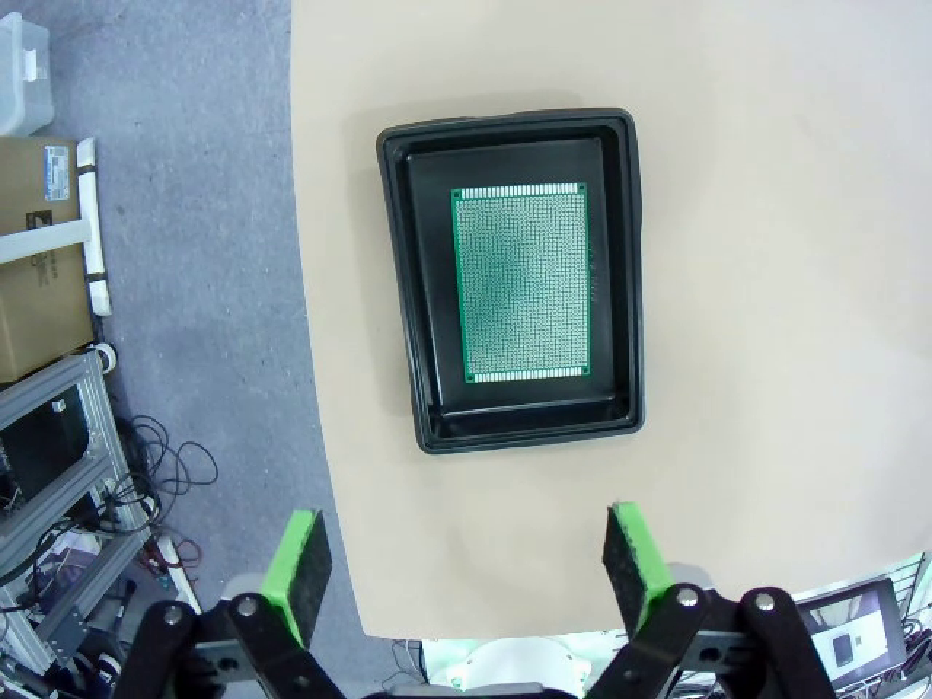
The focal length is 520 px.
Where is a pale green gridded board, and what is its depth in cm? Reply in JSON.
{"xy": [522, 236], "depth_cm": 30.2}
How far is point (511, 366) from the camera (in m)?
0.33
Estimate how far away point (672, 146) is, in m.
0.28
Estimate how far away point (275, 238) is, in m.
1.16
